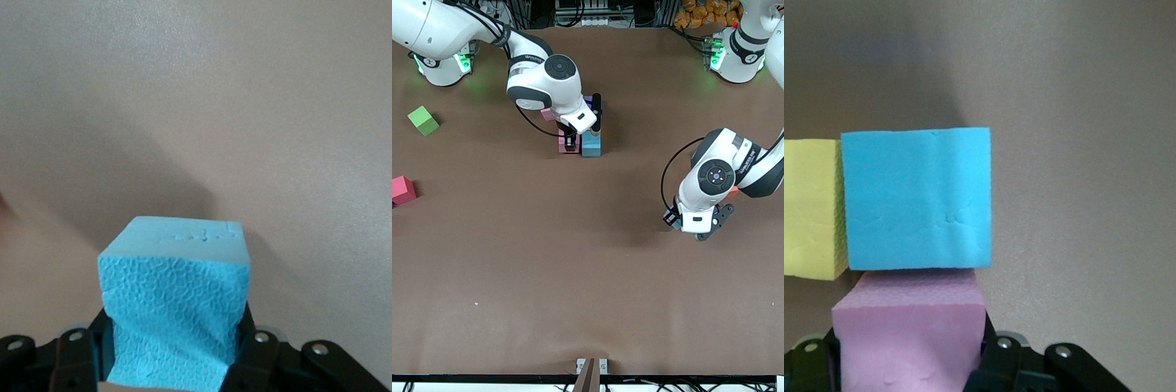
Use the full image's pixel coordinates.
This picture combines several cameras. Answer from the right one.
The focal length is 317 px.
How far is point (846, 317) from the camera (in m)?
0.11
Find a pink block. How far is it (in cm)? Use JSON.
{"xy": [908, 336], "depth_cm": 11.2}
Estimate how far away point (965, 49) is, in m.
0.18
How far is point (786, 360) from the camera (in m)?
0.11
